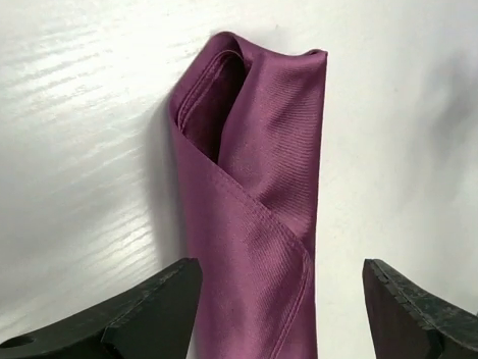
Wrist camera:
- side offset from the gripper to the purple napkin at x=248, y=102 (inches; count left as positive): 0.7
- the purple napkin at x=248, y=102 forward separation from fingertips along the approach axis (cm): 8.4
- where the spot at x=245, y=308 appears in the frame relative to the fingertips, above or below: below
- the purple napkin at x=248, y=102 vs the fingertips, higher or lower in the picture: higher
